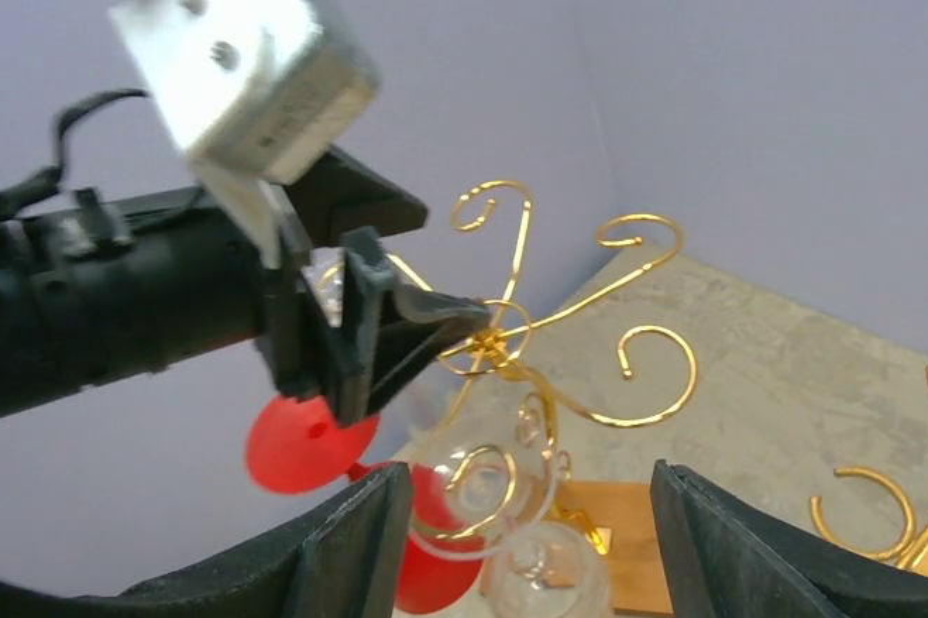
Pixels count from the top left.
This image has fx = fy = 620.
Should you shift left or right to be lined up with the tall gold stand at x=917, y=556?
Answer:
right
how far forward must the claw go to be level with the tall gold stand at x=917, y=556
Give it in cm.
Answer:
~11.7 cm
